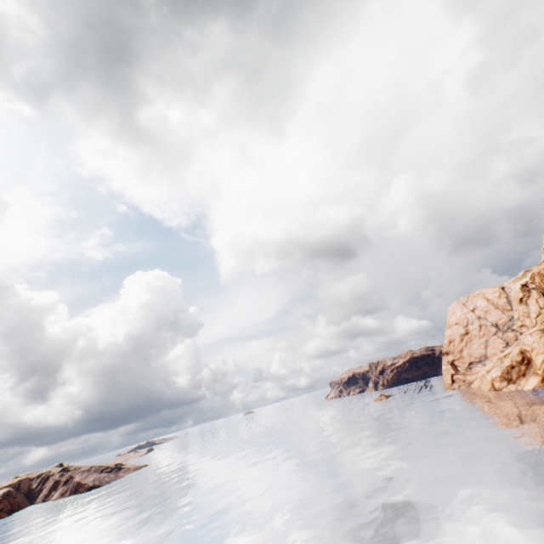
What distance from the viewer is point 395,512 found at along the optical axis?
2656 centimetres

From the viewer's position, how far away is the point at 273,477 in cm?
4909

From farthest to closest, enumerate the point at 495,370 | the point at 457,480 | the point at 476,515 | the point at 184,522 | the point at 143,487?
1. the point at 143,487
2. the point at 495,370
3. the point at 184,522
4. the point at 457,480
5. the point at 476,515

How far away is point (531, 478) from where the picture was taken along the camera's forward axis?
25.7 metres

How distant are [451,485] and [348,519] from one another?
11460 mm

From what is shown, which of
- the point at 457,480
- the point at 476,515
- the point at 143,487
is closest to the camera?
the point at 476,515

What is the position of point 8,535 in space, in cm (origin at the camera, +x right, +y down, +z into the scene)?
(-6142, 6142, 6350)

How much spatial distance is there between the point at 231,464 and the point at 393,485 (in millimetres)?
51393

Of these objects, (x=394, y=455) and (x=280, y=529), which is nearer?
(x=280, y=529)

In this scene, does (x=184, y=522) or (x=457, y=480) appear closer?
(x=457, y=480)

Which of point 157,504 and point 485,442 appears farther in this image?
point 157,504

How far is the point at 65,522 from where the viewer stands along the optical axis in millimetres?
59969

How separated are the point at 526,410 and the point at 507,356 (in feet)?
99.1

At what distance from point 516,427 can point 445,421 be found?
50.7 ft

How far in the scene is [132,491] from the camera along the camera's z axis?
72.2 m

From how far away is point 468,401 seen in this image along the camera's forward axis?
63969 millimetres

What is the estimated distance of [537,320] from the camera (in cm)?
5844

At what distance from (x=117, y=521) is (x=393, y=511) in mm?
51224

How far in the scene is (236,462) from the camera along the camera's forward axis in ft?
231

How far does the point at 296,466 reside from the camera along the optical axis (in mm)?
52000

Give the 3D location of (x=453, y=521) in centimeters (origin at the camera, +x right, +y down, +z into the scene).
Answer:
(1516, 2084, 2272)

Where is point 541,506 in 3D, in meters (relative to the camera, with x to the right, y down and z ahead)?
(21.35, 18.52, 21.52)

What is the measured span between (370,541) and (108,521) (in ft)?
177
